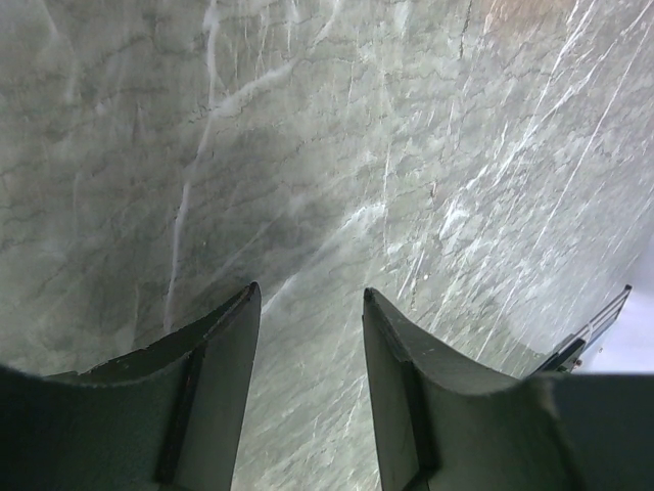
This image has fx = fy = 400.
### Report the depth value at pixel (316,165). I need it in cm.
Approximately 14.5 centimeters

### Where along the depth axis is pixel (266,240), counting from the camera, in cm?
Approximately 14.6 centimeters

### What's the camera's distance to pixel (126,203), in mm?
Approximately 109 millimeters

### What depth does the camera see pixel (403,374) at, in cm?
Approximately 7.6 centimeters

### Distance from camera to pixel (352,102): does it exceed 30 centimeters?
Nope

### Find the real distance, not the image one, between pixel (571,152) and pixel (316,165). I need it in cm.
Approximately 23.0 centimeters

